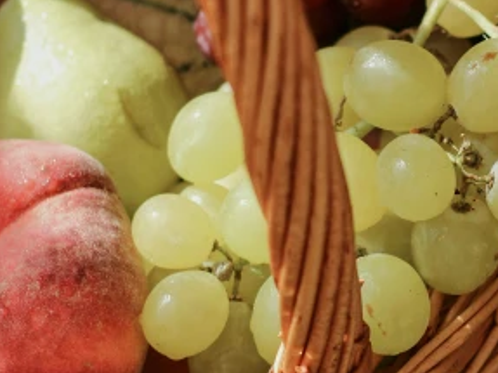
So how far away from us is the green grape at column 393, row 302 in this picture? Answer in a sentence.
The z-distance from the camera to the green grape at column 393, row 302 is 15.3 inches.

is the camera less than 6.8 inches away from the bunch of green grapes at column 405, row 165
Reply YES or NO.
NO

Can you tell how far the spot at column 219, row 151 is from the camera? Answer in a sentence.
Seen from the camera, the spot at column 219, row 151 lies at a depth of 16.5 inches.

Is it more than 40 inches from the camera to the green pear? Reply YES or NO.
NO

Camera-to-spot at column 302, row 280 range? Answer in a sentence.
The z-distance from the camera to the spot at column 302, row 280 is 13.8 inches.

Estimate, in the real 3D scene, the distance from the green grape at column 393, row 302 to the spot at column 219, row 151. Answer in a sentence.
Between the green grape at column 393, row 302 and the spot at column 219, row 151, the distance is 2.4 inches.

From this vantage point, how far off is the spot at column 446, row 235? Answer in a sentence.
The range from the camera to the spot at column 446, row 235 is 15.6 inches.

